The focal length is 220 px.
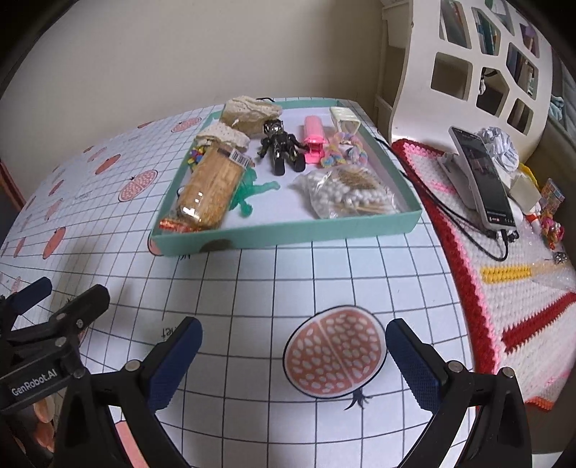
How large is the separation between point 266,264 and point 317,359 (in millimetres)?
81

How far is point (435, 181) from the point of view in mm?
251

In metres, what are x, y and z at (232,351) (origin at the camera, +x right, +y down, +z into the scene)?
(-0.039, 0.065, 0.134)

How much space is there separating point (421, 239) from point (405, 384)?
0.13 metres

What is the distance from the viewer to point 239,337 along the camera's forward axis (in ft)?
0.46

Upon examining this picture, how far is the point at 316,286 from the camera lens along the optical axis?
0.527 ft

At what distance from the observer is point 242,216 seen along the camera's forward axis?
19.9 centimetres

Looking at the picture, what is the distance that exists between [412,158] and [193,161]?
11.92 inches

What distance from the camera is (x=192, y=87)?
437 millimetres

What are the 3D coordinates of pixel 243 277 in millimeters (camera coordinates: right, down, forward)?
(-37, 18, 166)

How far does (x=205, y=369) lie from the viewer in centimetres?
12.6

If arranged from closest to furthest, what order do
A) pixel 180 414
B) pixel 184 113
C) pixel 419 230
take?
pixel 180 414 → pixel 419 230 → pixel 184 113

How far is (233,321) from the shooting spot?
14.6 centimetres

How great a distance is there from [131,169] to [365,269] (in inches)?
15.30

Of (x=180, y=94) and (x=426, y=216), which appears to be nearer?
(x=426, y=216)

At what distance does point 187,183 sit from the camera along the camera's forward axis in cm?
16.5

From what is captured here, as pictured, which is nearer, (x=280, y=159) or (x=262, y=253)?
(x=262, y=253)
